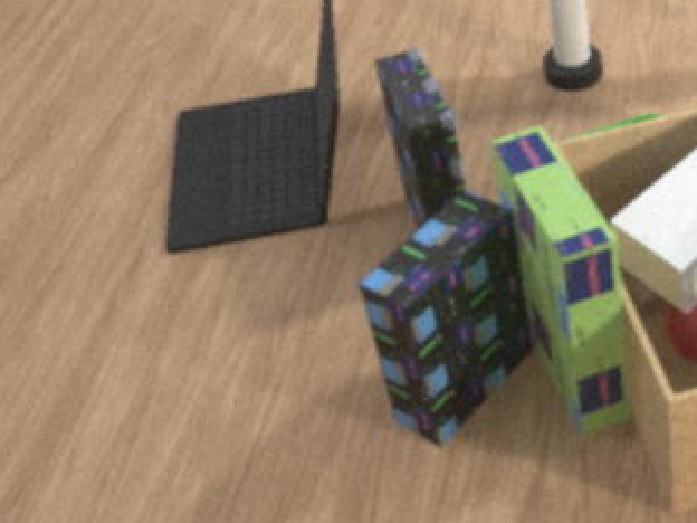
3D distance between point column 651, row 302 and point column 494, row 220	25 cm.
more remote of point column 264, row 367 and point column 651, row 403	Point column 264, row 367.
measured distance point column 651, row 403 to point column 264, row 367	48 cm.
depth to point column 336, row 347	148 cm.
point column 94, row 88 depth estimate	198 cm.
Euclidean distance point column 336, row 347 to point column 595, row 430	33 cm.
